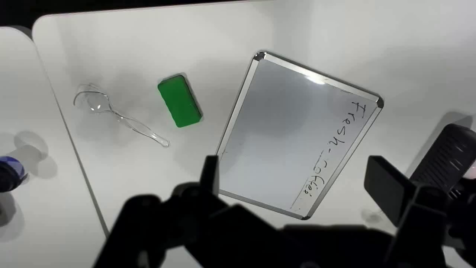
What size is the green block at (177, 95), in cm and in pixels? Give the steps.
Actual size: about 10.3 cm
Opposite edges: (169, 78), (190, 124)
Size in pixels = sqrt((190 - 169)^2 + (124 - 78)^2) = 51 px
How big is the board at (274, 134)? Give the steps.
Actual size: about 28.1 cm
Opposite edges: (230, 117), (346, 162)
Size in pixels = sqrt((346 - 230)^2 + (162 - 117)^2) = 124 px
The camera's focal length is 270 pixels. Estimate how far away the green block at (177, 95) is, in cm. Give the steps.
Depth = focal length * actual size / size in pixels = 270 * 10.3 / 51 = 54.5 cm
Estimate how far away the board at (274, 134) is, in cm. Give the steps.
Depth = focal length * actual size / size in pixels = 270 * 28.1 / 124 = 61.2 cm
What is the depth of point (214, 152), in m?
0.63
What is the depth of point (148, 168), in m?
0.67
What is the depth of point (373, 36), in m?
0.50
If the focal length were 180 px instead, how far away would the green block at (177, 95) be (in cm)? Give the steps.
Depth = focal length * actual size / size in pixels = 180 * 10.3 / 51 = 36.4 cm
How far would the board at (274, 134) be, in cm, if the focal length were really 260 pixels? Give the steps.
Depth = focal length * actual size / size in pixels = 260 * 28.1 / 124 = 58.9 cm
